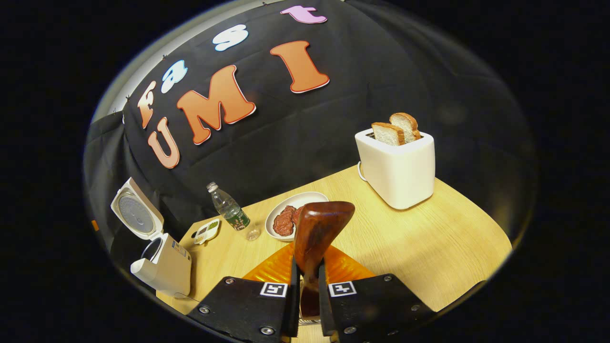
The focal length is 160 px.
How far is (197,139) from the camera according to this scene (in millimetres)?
579

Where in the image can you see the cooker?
(164,264)

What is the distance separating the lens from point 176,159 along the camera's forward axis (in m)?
0.627

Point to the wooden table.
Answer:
(429,247)

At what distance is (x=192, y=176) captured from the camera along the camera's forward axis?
0.684m

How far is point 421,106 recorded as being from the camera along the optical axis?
19.75 inches

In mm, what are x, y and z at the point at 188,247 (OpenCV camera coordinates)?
(-570, 399, 492)

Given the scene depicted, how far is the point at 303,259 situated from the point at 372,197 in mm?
352

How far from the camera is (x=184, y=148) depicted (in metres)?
0.599

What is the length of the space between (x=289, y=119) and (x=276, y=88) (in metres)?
0.157

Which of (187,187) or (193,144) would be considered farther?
(187,187)

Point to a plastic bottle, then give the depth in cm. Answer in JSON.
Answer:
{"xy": [231, 215], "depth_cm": 37.1}

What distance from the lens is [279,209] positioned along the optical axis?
48.9 cm

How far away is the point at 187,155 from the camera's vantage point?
0.620 m

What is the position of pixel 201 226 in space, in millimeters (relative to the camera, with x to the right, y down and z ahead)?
(-537, 307, 611)

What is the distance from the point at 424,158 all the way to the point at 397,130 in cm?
7.8

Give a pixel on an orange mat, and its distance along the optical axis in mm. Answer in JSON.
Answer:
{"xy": [342, 269], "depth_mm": 88}

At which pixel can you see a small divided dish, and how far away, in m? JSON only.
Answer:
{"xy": [207, 231], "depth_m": 0.548}

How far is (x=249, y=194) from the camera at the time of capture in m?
0.723

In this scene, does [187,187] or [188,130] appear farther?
[187,187]

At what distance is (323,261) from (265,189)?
64.2cm

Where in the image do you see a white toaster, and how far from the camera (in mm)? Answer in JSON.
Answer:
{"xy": [397, 162], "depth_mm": 232}

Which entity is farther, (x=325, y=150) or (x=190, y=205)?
(x=190, y=205)
